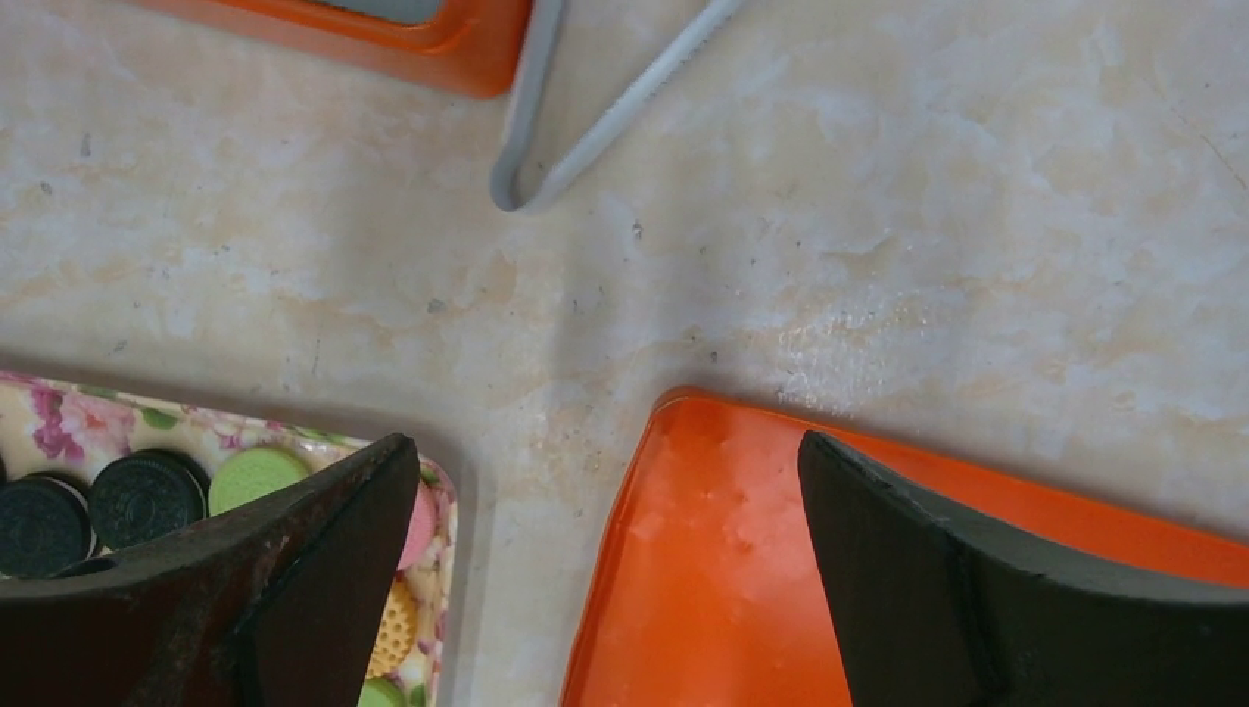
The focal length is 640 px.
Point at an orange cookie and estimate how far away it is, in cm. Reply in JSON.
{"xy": [396, 632], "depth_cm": 25.9}
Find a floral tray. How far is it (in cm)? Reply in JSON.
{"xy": [71, 426], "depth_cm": 26.5}
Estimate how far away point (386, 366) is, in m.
0.256
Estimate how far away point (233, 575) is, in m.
0.077
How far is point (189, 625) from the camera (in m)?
0.069
